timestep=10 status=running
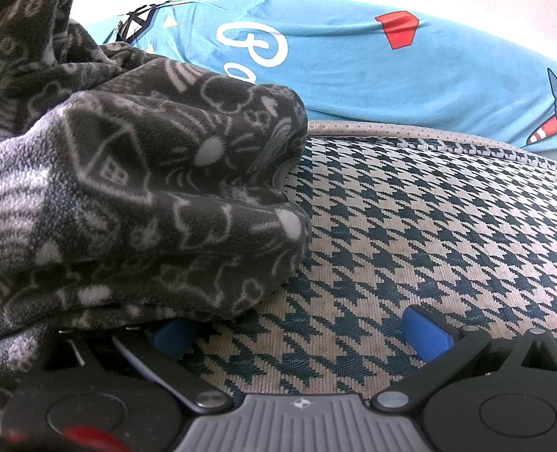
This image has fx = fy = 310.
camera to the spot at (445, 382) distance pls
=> 5.6 centimeters.
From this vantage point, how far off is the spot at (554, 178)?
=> 26.5 centimeters.
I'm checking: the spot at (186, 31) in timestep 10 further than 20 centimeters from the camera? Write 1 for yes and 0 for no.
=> 1
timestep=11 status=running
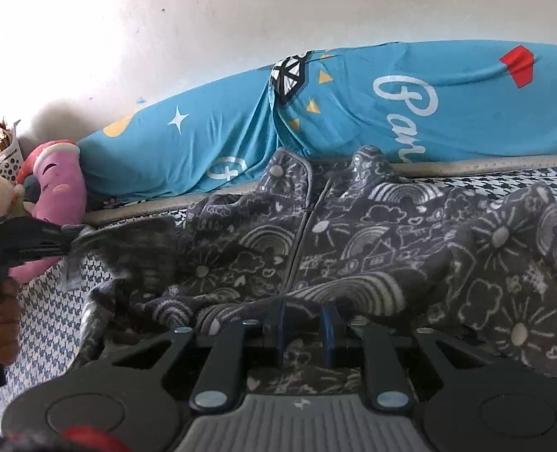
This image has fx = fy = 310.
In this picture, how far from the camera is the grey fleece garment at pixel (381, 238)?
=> 27.4 centimeters.
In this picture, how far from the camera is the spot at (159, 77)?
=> 54.0 centimeters.
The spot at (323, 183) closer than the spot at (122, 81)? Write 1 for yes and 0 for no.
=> 1
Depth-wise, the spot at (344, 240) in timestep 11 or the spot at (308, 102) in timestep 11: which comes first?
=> The spot at (344, 240) in timestep 11.
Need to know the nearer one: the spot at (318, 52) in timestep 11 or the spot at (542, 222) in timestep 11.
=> The spot at (542, 222) in timestep 11.
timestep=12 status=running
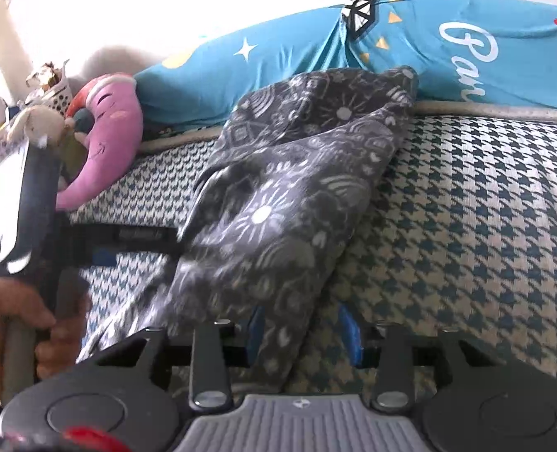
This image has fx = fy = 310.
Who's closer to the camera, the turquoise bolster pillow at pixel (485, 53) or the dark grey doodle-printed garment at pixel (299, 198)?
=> The dark grey doodle-printed garment.
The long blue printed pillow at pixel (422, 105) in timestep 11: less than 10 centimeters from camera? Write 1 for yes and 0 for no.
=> 0
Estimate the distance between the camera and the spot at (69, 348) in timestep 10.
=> 7.0 centimeters.
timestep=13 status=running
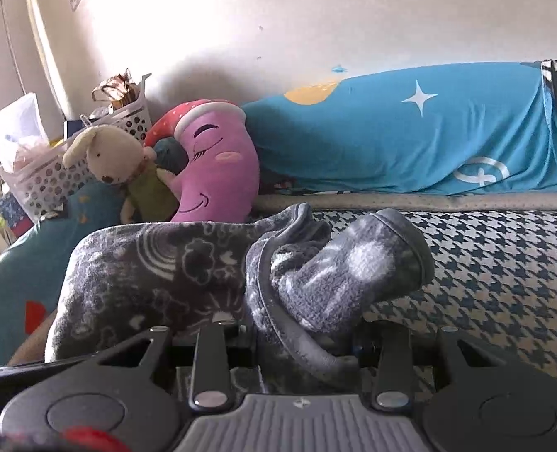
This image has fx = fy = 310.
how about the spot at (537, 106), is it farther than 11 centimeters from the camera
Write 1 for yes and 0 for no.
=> 1
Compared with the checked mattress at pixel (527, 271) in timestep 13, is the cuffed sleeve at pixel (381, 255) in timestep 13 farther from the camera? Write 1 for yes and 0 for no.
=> 0
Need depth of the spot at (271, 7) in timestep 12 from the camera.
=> 47.6 centimeters.
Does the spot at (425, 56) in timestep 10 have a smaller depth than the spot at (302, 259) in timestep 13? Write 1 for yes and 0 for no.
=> 0
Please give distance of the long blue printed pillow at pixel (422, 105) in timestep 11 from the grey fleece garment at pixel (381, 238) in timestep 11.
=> 20.5 centimeters.
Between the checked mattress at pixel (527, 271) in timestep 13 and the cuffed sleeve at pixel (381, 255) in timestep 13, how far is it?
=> 23.8 centimeters.
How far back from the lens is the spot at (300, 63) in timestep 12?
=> 44.0 centimeters.
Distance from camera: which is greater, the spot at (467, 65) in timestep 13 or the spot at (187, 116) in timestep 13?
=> The spot at (187, 116) in timestep 13.
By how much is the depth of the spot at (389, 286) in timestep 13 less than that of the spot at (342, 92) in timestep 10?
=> 20.1 centimeters.
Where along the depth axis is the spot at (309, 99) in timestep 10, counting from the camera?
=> 30.6 centimeters.
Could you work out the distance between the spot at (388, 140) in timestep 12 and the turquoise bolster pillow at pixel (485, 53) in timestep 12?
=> 21.9 centimeters.
